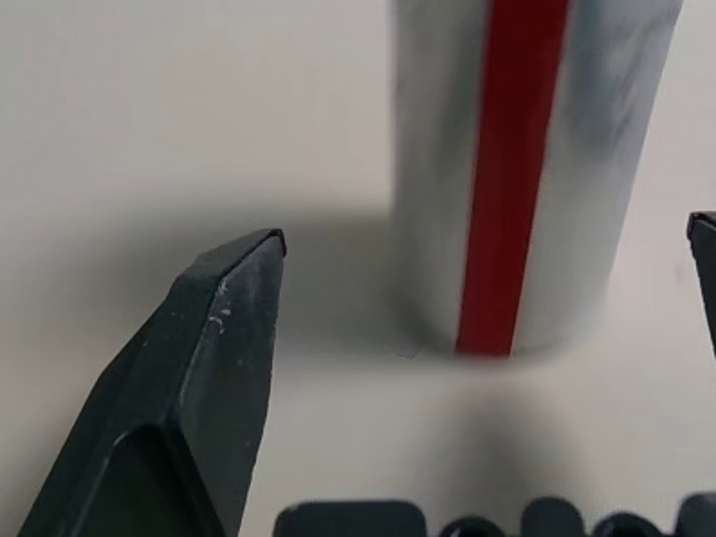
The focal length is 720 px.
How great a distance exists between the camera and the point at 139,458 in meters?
0.080

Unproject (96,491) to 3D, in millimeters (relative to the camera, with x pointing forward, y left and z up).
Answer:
(73, 25, -21)

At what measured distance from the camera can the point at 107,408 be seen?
0.082m

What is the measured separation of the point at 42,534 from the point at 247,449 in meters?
0.034

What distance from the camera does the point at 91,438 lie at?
0.260 ft

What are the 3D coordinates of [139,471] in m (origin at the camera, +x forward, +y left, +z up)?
(0.080, 0.023, -0.022)

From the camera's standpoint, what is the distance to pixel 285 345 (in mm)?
156

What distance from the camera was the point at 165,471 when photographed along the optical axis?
83mm

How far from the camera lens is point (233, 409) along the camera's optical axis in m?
0.097

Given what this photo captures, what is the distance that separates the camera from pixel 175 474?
3.29 inches

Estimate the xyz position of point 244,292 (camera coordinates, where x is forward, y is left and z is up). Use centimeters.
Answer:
(10.6, 1.6, -0.3)

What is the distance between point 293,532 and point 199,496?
23mm

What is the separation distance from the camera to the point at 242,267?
4.21 inches

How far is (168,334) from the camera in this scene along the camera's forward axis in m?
0.091
